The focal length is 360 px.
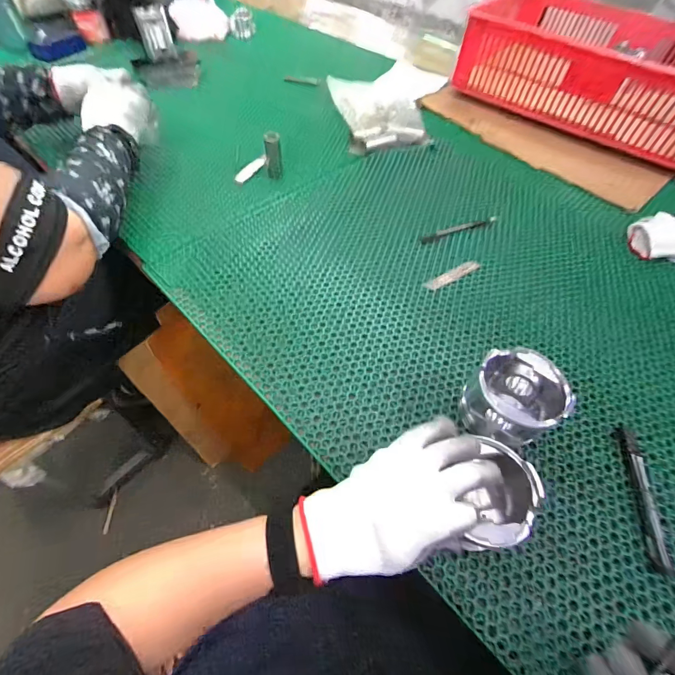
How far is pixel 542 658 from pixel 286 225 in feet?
2.01

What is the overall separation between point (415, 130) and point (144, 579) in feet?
2.73

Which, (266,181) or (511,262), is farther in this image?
(266,181)

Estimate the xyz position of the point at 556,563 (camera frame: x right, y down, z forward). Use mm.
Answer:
(215, 222, 350)

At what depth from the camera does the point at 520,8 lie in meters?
0.93

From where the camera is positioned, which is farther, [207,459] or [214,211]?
[207,459]

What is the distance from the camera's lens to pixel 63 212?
0.44m

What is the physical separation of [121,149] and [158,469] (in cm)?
83.0

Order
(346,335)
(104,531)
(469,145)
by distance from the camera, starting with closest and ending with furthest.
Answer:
(346,335) < (469,145) < (104,531)

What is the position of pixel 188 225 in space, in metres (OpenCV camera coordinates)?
(-0.249, -0.187, 0.598)

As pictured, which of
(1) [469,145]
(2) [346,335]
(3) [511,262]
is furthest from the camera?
(1) [469,145]

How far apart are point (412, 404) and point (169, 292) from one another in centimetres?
38.0

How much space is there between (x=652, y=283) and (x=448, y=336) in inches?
13.45

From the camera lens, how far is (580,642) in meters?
0.32

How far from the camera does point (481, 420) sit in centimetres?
39.7

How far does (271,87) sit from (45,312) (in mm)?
757

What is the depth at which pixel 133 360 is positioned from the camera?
2.437ft

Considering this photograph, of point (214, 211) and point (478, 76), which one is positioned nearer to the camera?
point (214, 211)

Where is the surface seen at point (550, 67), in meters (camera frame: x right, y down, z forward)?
(0.434, -0.549, 0.727)

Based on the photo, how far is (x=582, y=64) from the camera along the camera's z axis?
0.69m

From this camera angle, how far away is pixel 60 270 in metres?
0.47

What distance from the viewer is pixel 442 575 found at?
343mm

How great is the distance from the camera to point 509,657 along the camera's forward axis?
311 mm
